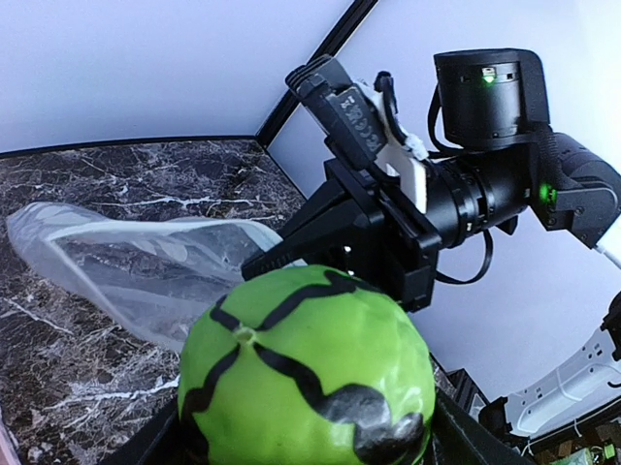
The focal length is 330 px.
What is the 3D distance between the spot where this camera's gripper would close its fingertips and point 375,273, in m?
0.12

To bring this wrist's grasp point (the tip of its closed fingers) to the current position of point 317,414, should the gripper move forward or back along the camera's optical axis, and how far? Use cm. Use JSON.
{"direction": "back", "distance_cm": 3.2}

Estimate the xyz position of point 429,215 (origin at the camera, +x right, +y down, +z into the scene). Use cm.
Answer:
(7.4, -1.1, 18.4)

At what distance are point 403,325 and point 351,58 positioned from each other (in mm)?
708

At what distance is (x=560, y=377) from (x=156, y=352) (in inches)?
19.70

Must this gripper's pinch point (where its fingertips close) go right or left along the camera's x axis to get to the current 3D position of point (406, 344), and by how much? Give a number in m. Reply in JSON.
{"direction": "right", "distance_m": 0.023}

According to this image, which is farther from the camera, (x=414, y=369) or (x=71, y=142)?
(x=71, y=142)

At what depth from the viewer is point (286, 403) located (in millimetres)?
61

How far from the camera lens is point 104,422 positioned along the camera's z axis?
0.24 m

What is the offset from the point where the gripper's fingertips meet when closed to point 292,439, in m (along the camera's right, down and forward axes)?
(-0.004, -0.012, -0.034)

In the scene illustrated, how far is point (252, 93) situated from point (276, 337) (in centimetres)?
67.4

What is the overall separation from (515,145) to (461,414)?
181 millimetres

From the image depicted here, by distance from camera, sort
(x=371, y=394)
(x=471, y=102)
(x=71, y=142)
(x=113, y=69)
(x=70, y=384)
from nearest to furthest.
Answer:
1. (x=371, y=394)
2. (x=471, y=102)
3. (x=70, y=384)
4. (x=113, y=69)
5. (x=71, y=142)

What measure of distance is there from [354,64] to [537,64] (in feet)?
1.86

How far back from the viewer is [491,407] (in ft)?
1.32

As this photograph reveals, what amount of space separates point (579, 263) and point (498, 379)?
30.9 centimetres

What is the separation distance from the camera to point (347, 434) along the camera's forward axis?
0.06 metres

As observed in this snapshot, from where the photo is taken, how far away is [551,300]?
1.677 feet

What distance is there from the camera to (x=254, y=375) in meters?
0.06

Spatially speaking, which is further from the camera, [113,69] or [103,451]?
[113,69]

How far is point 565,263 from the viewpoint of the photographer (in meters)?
0.49

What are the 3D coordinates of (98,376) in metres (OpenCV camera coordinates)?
(-0.203, 0.142, 0.268)

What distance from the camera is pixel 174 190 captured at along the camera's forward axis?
1.622 feet

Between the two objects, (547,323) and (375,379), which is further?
(547,323)

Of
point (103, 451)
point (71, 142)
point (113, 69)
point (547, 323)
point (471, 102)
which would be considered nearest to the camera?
point (471, 102)

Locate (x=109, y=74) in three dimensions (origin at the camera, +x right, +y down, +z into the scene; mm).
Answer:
(-283, -234, 393)

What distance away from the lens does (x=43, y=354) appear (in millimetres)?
243
